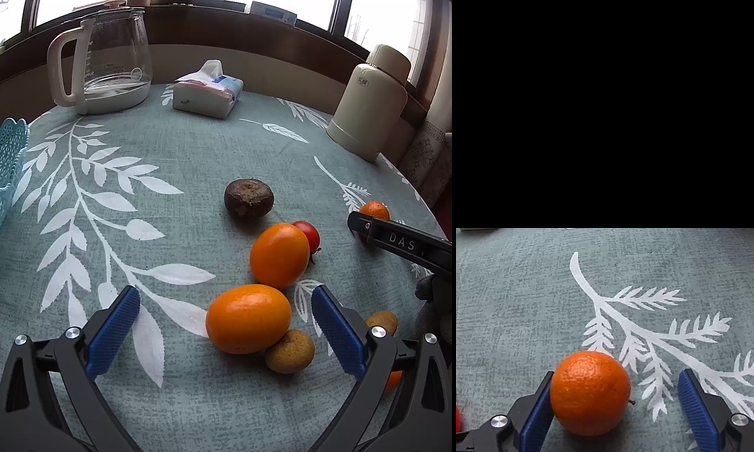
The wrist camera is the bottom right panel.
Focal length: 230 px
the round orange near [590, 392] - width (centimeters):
3.4
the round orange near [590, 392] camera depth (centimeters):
8.8
